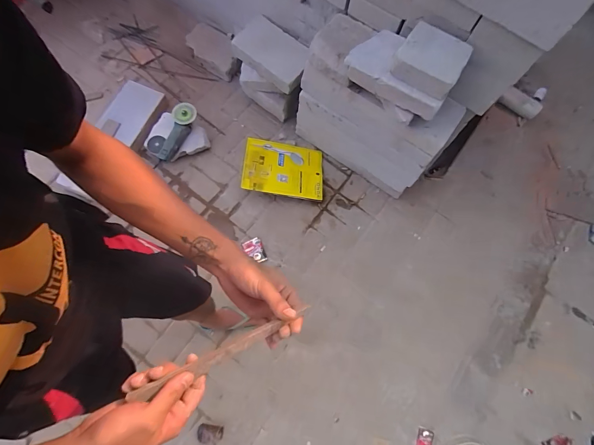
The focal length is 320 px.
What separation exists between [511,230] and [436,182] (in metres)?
0.377

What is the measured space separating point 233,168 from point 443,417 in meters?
1.319

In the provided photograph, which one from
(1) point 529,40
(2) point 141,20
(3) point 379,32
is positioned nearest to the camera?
(1) point 529,40

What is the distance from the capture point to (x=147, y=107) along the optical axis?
1.480 metres

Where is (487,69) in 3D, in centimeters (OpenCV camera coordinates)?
(56.0, -45.0, 93.4)

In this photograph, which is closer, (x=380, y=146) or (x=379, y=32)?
(x=379, y=32)

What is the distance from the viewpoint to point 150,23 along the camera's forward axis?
5.109ft

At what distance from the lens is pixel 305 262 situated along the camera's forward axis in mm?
1365

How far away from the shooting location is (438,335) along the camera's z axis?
127.6 cm

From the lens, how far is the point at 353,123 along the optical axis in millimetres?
1227

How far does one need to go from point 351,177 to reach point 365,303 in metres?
0.566

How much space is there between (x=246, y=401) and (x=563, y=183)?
1638 millimetres

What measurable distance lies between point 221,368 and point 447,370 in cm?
88.3

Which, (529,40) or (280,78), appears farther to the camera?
(280,78)

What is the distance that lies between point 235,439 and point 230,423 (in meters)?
0.056

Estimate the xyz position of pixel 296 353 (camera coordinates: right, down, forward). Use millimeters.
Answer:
(-3, 518, 1258)

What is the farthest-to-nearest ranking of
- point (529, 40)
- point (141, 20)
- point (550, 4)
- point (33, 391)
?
1. point (141, 20)
2. point (529, 40)
3. point (550, 4)
4. point (33, 391)

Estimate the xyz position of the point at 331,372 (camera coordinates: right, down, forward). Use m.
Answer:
(0.135, 0.586, 1.239)

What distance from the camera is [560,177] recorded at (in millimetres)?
1426

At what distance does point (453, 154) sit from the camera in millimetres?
1334

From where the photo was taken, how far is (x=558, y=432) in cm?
118.4

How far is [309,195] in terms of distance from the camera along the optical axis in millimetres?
1392
